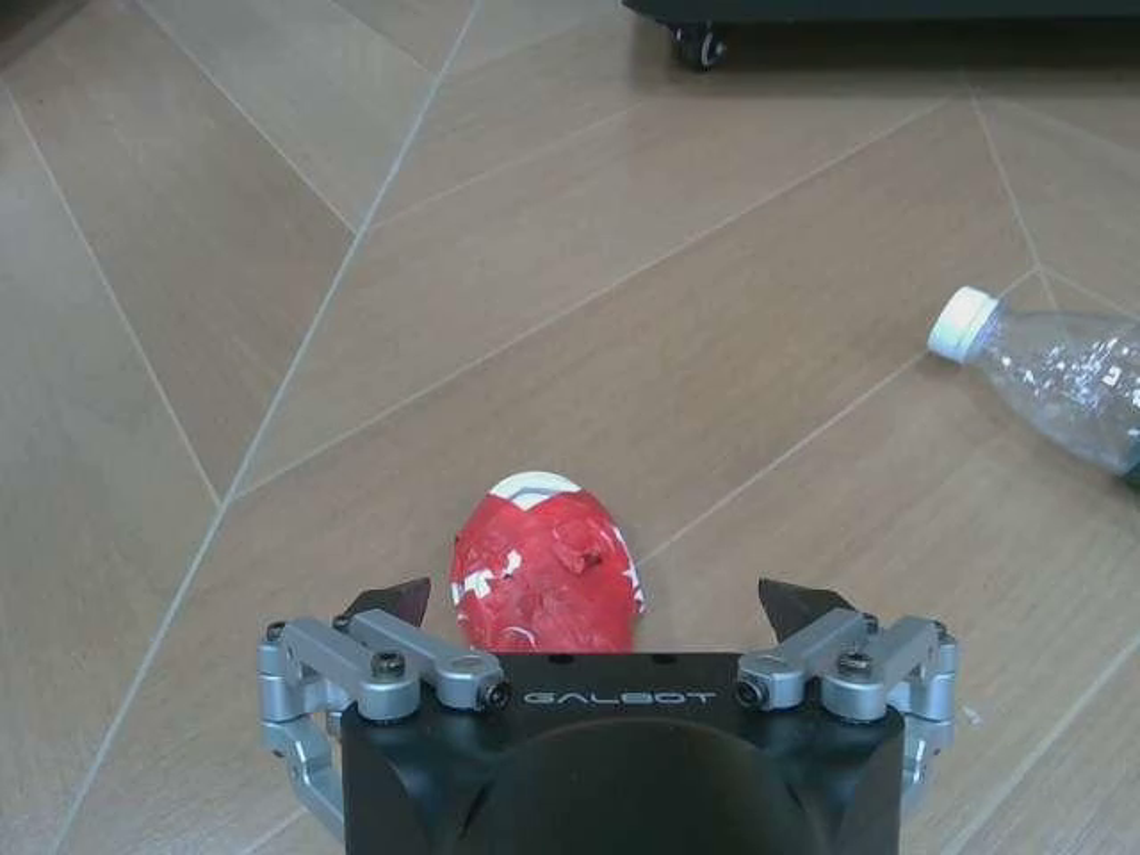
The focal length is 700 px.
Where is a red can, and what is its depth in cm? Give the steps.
Location: (544, 561)
Edge pixels: (451, 562), (635, 562)
Size in the image = 635 - 451 = 184 px
Real size ≈ 7.0 cm
Depth = focal length · real size / size in the image = 700 · 7.0 / 184 = 26.6 cm
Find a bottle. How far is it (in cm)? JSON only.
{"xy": [1053, 364], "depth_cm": 29.8}
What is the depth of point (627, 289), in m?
0.396
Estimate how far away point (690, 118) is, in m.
0.500
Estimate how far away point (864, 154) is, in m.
0.462
